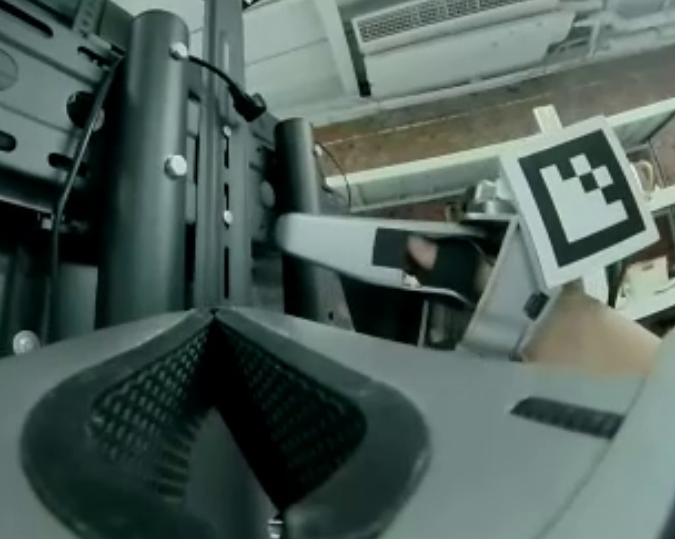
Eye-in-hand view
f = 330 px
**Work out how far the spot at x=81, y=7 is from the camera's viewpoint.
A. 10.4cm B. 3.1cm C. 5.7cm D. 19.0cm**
D

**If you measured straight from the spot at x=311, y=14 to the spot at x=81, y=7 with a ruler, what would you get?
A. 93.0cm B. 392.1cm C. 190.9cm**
C

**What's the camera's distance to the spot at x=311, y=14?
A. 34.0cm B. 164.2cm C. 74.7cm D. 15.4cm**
B

